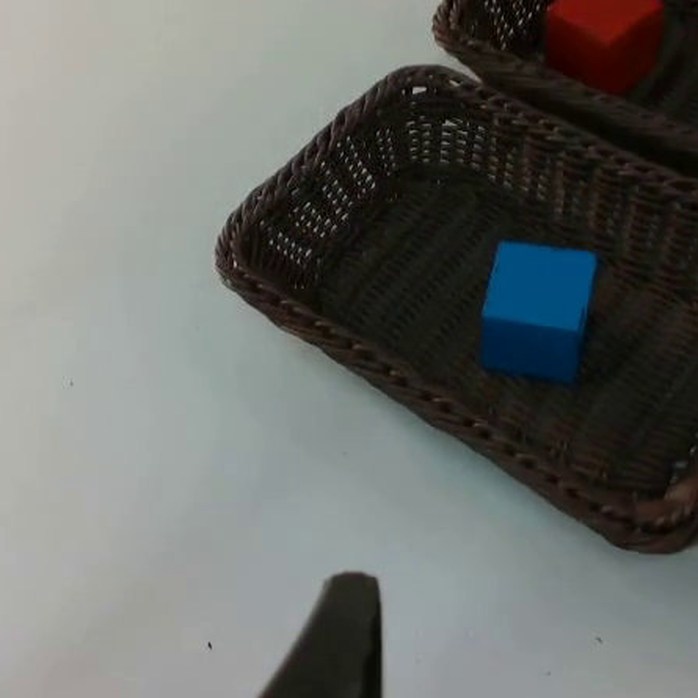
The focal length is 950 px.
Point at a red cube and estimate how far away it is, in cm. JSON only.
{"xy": [604, 25], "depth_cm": 56.4}
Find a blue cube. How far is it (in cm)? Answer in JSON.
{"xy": [535, 308], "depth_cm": 46.9}
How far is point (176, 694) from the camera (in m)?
0.450
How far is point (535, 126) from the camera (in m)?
0.536
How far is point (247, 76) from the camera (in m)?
0.672
